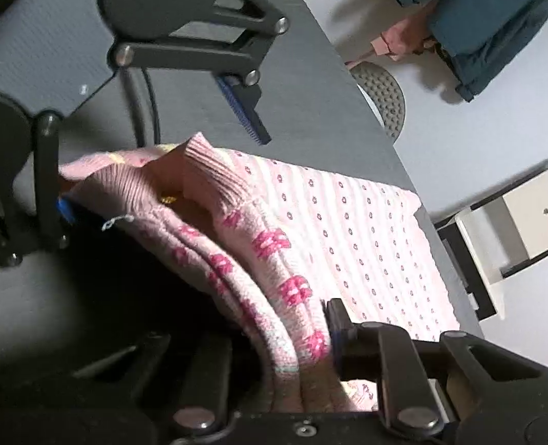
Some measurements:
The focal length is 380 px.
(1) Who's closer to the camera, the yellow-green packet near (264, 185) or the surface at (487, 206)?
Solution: not in view
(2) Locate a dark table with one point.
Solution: (300, 69)
